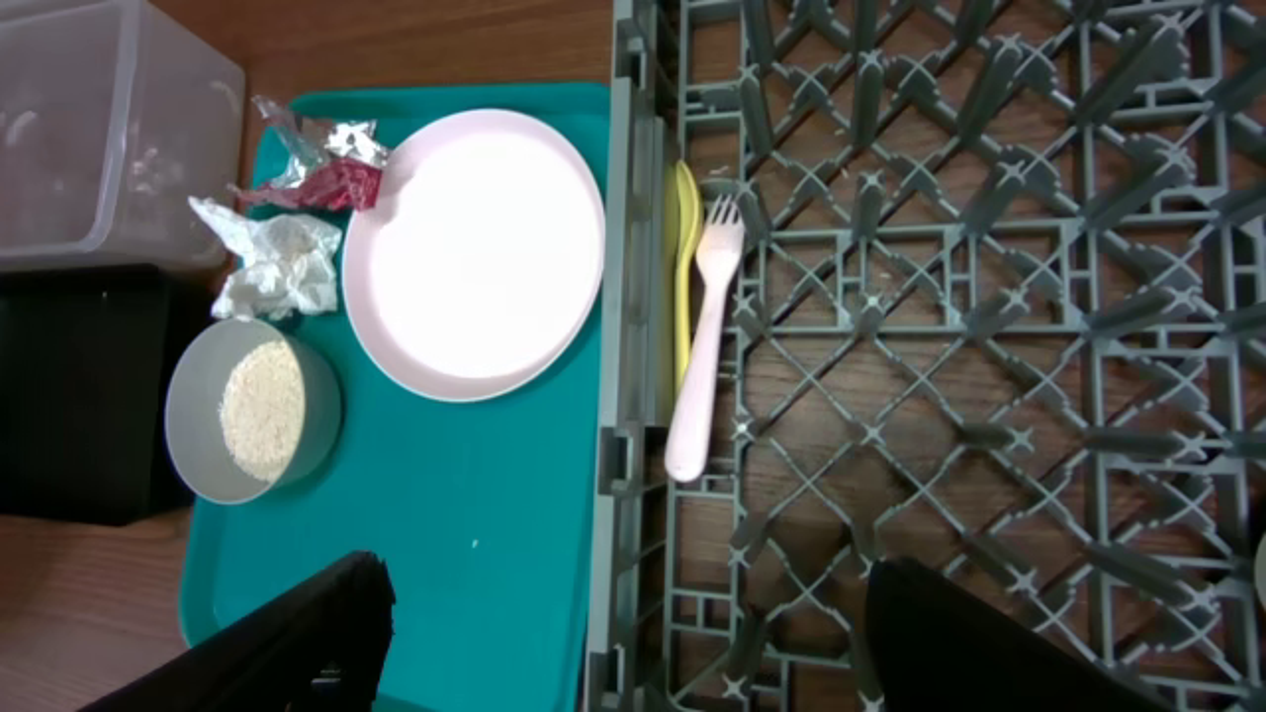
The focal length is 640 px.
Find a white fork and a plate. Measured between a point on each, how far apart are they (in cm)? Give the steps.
White fork: at (723, 226), depth ≈ 34.0 cm
Plate: at (471, 250), depth ≈ 41.9 cm
Gap in the image plane ≈ 15.2 cm
Depth gap = 41.9 - 34.0 = 7.9 cm
Total distance = √(gap in the image plane² + depth gap²) = √(15.2² + 7.9²) = 17.1 cm
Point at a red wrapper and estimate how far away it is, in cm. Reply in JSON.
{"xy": [341, 184], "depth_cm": 41.7}
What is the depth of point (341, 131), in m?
0.408
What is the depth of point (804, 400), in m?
0.345
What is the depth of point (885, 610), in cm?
9.0
